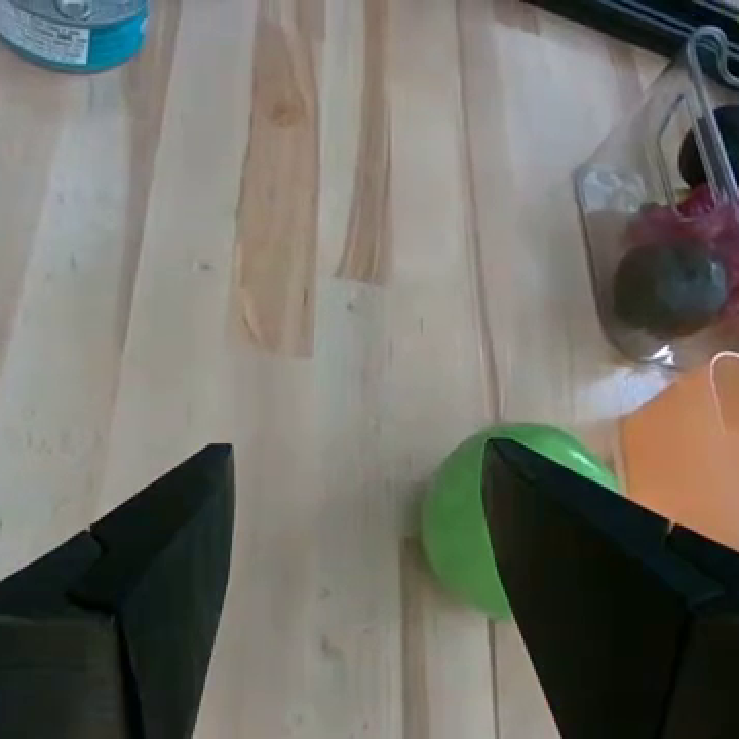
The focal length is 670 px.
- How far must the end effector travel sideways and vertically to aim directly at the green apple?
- Right 4.6 centimeters, down 10.1 centimeters
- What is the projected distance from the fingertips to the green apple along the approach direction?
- 12.1 centimeters
